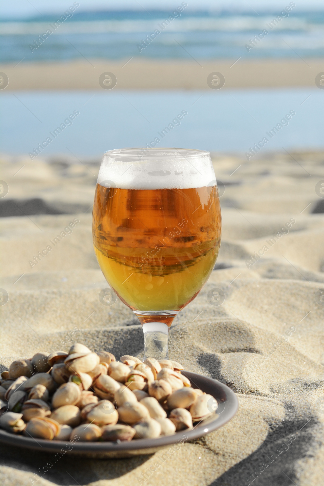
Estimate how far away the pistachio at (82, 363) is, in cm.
68.9
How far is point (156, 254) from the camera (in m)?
0.734
